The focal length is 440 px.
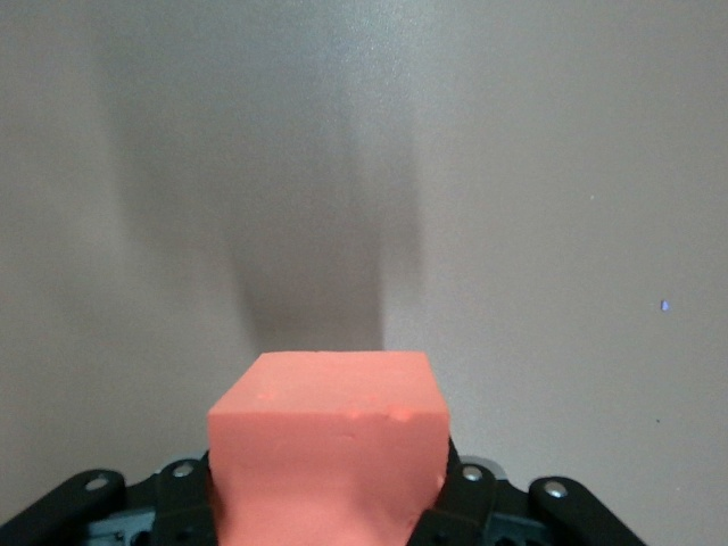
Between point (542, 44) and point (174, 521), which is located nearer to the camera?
point (174, 521)

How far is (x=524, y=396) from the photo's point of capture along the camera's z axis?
0.24m

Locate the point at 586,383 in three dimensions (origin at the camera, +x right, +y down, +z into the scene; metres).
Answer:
(0.120, 0.058, 0.241)

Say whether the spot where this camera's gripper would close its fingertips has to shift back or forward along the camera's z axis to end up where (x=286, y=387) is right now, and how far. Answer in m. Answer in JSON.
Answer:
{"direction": "back", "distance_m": 0.035}

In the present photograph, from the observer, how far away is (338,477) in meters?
0.11

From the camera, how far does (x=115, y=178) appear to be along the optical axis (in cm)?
21.7

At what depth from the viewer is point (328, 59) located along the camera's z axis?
8.46 inches

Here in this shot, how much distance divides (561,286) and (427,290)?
0.236 ft

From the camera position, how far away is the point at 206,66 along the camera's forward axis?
0.698ft

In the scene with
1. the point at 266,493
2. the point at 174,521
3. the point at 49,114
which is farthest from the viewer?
the point at 49,114

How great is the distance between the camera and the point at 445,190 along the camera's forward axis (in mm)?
225

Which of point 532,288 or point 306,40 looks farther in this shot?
point 532,288

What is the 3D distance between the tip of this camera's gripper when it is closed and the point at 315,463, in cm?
5.6

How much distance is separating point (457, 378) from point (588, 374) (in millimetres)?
73

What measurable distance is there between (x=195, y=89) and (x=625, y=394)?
27.8cm

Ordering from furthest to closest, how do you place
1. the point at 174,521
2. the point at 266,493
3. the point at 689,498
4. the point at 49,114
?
the point at 689,498 > the point at 49,114 > the point at 266,493 > the point at 174,521

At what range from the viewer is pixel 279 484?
111 millimetres

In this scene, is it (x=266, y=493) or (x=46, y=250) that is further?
(x=46, y=250)

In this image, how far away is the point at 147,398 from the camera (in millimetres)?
232

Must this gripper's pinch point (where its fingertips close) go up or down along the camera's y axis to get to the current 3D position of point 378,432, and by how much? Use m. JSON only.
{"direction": "up", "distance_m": 0.023}

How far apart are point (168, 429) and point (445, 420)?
0.18 metres

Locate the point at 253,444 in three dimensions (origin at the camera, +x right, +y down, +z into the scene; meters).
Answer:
(-0.029, 0.042, 0.110)

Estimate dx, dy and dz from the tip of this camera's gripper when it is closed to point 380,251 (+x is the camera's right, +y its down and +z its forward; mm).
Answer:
(17, -76, 63)

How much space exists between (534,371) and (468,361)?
37 millimetres

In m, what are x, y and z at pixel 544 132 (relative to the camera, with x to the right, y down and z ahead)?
(0.090, -0.074, 0.223)

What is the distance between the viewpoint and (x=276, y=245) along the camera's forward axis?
0.23 meters
